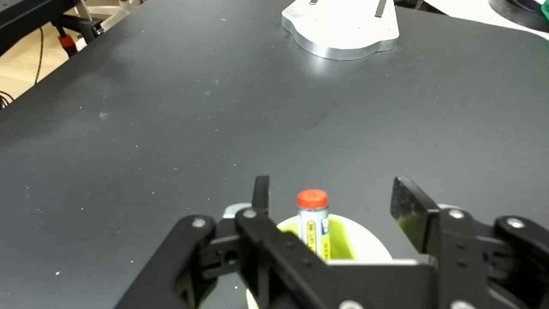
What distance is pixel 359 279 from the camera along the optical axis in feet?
0.293

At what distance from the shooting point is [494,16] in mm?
632

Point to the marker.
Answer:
(313, 214)

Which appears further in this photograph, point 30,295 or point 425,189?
point 425,189

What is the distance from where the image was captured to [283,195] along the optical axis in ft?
1.053

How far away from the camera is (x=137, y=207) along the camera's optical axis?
308mm

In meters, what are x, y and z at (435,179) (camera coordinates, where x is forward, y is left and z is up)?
(0.342, -0.173, -0.025)

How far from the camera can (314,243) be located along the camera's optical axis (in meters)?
0.158

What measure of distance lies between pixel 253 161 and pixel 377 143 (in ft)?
0.484

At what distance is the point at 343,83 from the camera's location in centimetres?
43.8

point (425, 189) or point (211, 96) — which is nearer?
point (425, 189)

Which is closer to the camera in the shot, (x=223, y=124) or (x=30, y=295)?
(x=30, y=295)

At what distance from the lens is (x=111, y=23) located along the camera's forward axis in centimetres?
53.3

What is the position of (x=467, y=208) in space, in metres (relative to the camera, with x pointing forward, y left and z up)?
(0.320, -0.195, -0.054)

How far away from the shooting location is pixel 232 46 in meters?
0.484

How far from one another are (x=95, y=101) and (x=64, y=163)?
0.098 meters

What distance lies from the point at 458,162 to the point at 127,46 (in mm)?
480

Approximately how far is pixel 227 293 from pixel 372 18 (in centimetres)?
46.9
